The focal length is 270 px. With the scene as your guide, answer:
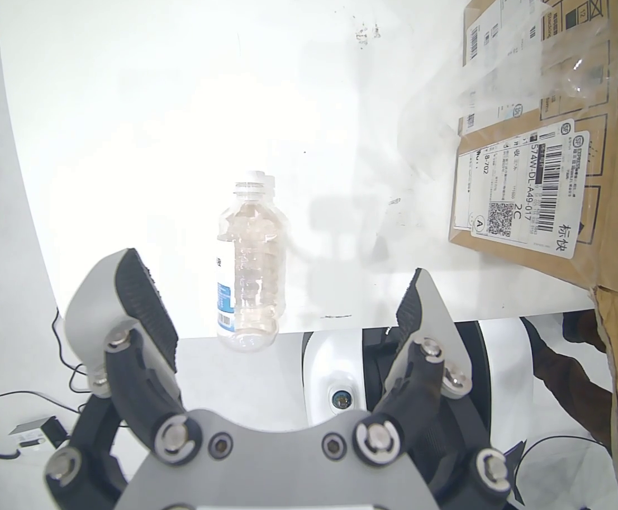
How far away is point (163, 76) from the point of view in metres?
0.265

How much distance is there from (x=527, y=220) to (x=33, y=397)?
1757 mm

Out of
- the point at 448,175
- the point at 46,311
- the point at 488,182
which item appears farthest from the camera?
the point at 46,311

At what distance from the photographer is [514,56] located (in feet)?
0.636

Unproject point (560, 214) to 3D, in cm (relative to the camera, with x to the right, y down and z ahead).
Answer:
(15.5, -2.5, 17.0)

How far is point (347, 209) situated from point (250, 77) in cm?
17.2

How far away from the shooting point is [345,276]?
313mm

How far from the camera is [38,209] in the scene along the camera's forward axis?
28.8 cm

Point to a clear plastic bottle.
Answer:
(251, 263)

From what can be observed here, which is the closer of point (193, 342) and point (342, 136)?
point (342, 136)

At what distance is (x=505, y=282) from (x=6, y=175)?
153.5cm

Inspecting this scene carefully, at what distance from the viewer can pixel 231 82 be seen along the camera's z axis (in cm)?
26.9

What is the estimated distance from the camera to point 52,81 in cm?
25.9

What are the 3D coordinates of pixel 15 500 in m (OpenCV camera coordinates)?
(-1.596, 1.361, 1.092)

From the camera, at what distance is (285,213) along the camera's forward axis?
297mm

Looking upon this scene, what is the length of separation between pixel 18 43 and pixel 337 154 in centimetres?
39.9

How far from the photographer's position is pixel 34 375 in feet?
3.244
